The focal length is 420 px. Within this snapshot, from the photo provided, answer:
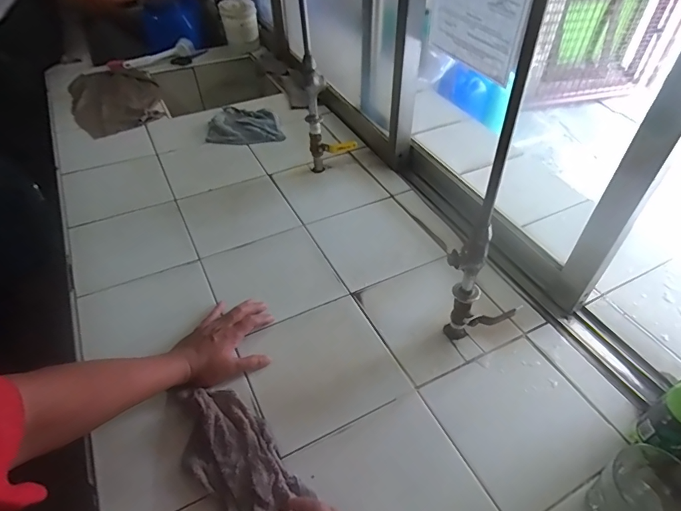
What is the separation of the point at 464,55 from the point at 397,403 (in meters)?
0.592

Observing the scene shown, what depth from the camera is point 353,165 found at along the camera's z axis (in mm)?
992

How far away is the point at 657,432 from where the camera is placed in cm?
45.5

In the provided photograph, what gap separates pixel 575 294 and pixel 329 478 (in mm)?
457

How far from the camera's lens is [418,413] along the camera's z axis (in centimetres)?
54.5

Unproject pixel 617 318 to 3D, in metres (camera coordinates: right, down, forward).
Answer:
(0.456, 0.104, 0.657)

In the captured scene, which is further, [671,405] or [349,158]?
[349,158]

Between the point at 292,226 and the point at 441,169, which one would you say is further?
the point at 441,169

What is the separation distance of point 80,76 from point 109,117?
301 millimetres

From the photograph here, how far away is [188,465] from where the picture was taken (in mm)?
502

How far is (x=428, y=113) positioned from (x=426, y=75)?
4.253 ft

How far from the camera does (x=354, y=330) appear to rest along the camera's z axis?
2.117 feet

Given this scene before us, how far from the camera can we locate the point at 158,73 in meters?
1.444

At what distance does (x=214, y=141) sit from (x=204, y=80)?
0.509 metres

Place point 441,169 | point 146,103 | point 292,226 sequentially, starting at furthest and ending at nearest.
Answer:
point 146,103 → point 441,169 → point 292,226

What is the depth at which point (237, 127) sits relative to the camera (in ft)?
3.734

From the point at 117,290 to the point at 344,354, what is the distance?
0.414 m

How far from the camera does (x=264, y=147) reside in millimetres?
1055

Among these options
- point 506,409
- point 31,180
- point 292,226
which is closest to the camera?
point 506,409

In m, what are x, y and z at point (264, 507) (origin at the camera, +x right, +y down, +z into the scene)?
(-0.085, 0.284, 0.457)

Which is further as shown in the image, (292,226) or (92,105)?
(92,105)

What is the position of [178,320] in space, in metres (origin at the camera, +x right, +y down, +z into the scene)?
(-0.280, 0.117, 0.748)

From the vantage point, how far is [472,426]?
534mm
